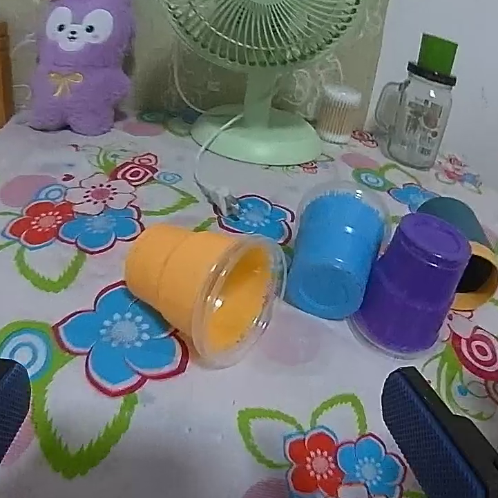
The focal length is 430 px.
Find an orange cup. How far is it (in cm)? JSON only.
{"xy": [206, 290], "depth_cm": 21.5}
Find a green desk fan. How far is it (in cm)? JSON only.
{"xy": [264, 7], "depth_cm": 35.6}
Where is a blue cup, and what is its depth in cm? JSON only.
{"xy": [332, 253], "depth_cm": 26.5}
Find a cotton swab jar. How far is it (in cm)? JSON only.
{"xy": [340, 115], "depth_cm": 56.0}
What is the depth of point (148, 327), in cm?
26.9
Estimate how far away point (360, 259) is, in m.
0.266
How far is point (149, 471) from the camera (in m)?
0.187
